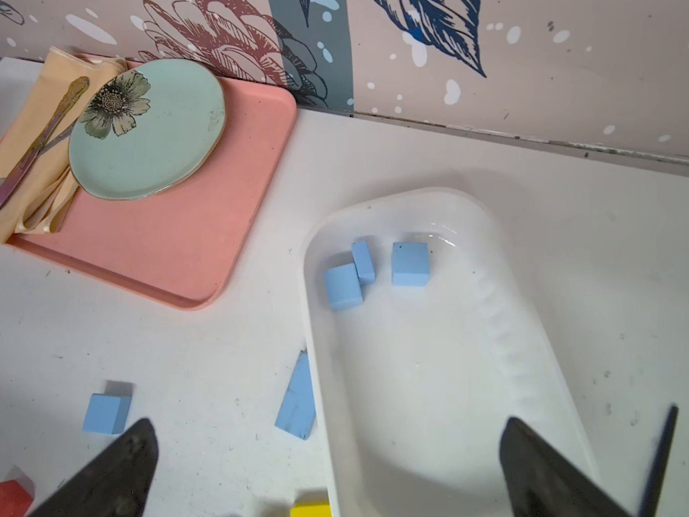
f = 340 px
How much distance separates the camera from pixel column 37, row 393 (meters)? Around 0.325 meters.
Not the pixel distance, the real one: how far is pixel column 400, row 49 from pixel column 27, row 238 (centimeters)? Estimated: 46.5 centimeters.
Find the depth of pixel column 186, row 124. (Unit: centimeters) 40.5 centimeters from the camera.
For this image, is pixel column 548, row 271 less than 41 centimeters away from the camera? Yep.
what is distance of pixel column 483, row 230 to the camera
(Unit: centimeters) The depth is 31.3 centimeters.
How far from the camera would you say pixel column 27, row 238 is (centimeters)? Looks like 38.1 centimeters.
